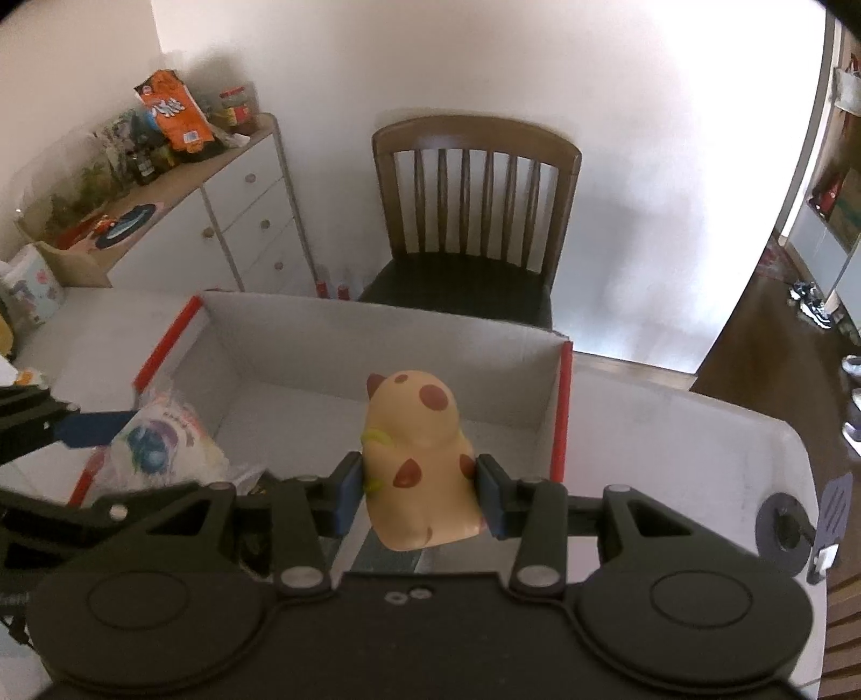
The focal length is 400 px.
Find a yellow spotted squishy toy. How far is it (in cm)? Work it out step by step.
Location: (417, 455)
Endpoints: (406, 371), (429, 545)
Size in the image = sqrt((429 - 406)^2 + (545 - 371)^2) = 176 px
Real size ≈ 6.2 cm
Depth = focal length * real size / size in the image = 400 * 6.2 / 176 = 14.1 cm
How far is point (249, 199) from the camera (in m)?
0.838
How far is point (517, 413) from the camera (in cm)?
29.3
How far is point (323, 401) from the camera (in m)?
0.339
